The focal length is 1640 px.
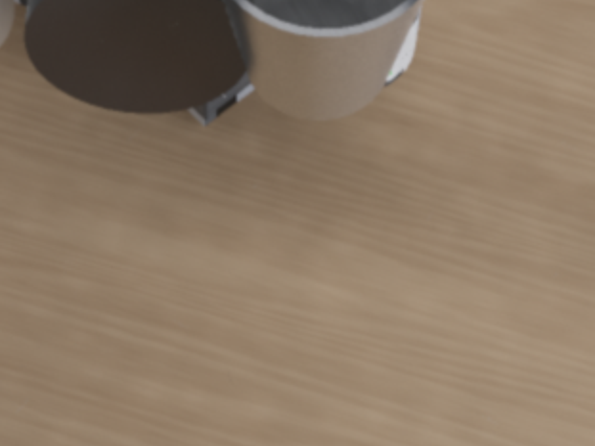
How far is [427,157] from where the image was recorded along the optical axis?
91.7 centimetres

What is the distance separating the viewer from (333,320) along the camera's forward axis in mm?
872

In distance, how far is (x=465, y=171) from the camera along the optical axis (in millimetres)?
914

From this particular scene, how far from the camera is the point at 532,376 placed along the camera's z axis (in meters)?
0.86
